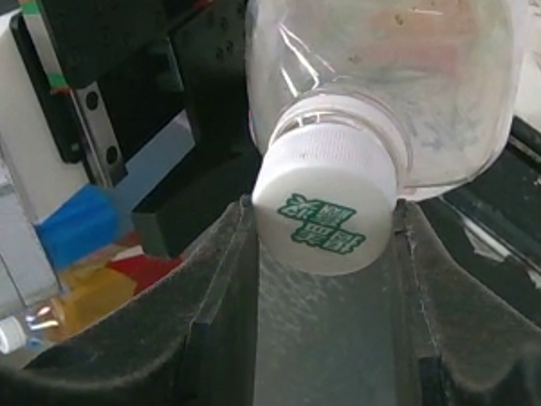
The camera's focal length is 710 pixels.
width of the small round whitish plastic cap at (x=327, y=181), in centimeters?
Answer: 2.8 cm
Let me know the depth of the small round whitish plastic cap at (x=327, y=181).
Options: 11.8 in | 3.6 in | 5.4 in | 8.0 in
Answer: 5.4 in
